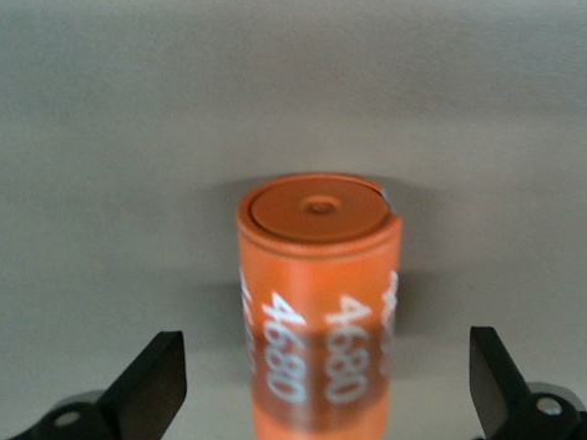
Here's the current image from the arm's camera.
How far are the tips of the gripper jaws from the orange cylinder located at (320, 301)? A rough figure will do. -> 5 centimetres, roughly.
